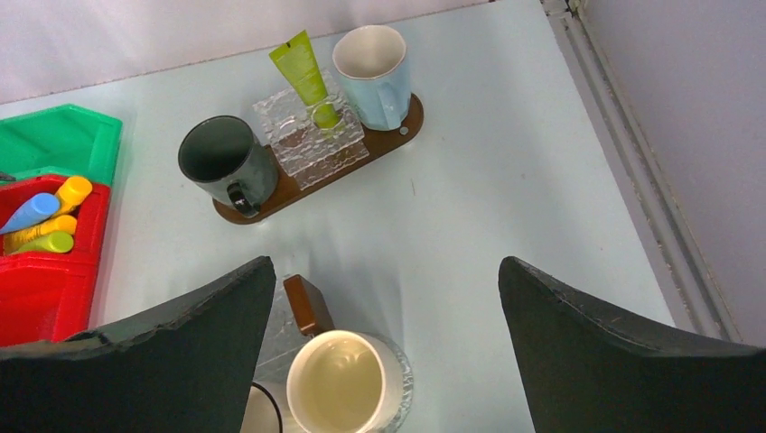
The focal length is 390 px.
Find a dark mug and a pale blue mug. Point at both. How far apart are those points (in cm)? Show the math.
Dark mug: pixel (224, 160), depth ≈ 49.5 cm
Pale blue mug: pixel (370, 62), depth ≈ 47.6 cm
Offset across the image ≈ 22.1 cm
Depth offset = 49.5 - 47.6 = 1.9 cm
Straight-line distance = sqrt(offset across the image^2 + depth offset^2) = sqrt(22.1^2 + 1.9^2) = 22.2 cm
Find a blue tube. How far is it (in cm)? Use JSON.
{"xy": [38, 207], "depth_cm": 47.9}
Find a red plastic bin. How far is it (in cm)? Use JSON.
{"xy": [46, 279], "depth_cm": 48.3}
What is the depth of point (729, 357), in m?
0.05
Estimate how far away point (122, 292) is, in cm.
50.7
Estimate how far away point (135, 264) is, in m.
0.52
